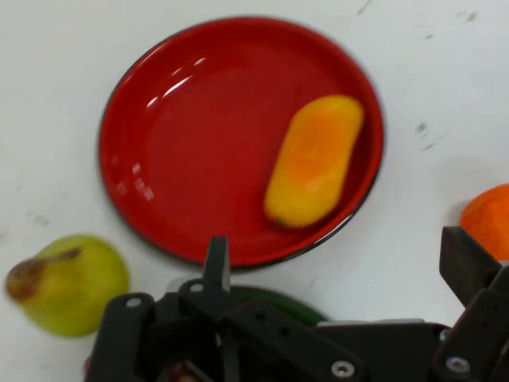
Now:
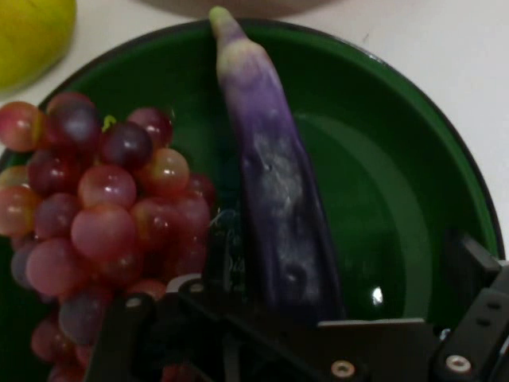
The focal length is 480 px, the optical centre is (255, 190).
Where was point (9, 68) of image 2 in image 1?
[83, 335]
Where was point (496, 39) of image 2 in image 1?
[399, 285]
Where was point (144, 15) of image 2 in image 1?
[167, 280]
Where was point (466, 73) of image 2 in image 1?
[380, 311]
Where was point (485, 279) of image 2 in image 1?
on the gripper
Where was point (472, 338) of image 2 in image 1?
on the gripper
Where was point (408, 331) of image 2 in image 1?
on the gripper
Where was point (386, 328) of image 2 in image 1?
on the gripper
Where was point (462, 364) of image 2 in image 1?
on the gripper
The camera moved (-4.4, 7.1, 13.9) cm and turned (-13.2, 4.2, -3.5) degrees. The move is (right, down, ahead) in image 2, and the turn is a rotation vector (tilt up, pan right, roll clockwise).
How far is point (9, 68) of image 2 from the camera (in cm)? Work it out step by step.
Same point in image 1: (83, 335)
Lens distortion: small
With the camera's turn undone = (83, 335) rotated by (13.2, -4.2, 3.5) degrees = (45, 211)
Shift in y = 211 - 68 = 143 px
Pixels from centre = 211 - 190 = 21 px
Depth = (focal length * move down - pixels from centre * move ahead) / shift = (480 * 7.1 - 21 * 13.9) / 143 = (3408 - 291.9) / 143 = 3116.1 / 143 = 21.8 cm
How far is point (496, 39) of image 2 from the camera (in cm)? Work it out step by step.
Same point in image 1: (399, 285)
Lens distortion: small
With the camera's turn undone = (399, 285) rotated by (13.2, -4.2, 3.5) degrees = (356, 180)
Shift in y = 180 - 39 = 141 px
Pixels from centre = 180 - 190 = -10 px
Depth = (focal length * move down - pixels from centre * move ahead) / shift = (480 * 7.1 - (-10) * 13.9) / 141 = (3408 - (-139)) / 141 = 3547 / 141 = 25.2 cm
